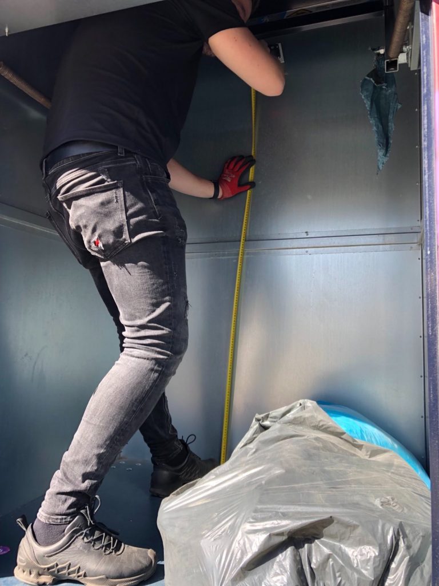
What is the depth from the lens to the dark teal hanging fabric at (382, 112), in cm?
159.8
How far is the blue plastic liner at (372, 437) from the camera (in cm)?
140.2
